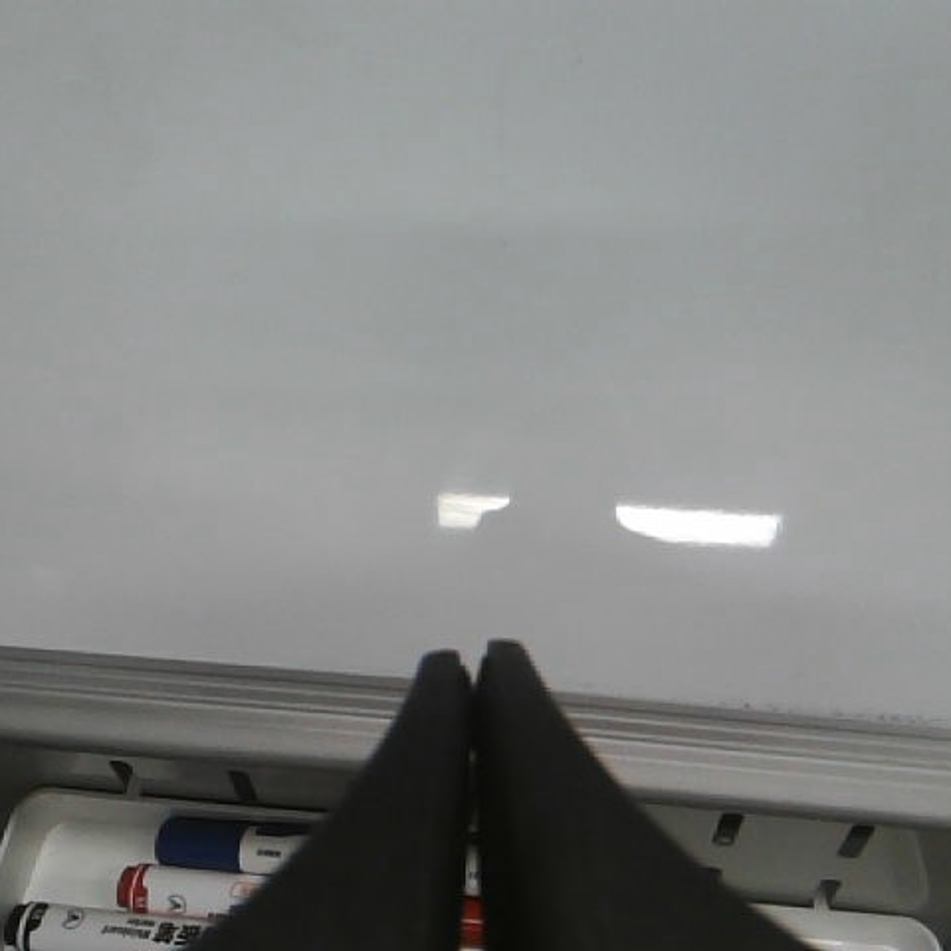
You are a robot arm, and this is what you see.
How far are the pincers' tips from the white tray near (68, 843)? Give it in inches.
11 in
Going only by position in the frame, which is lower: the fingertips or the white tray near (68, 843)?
the white tray near (68, 843)
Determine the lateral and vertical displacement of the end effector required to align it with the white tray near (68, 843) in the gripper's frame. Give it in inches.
6 in left; 7 in down
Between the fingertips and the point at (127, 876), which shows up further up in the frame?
the fingertips
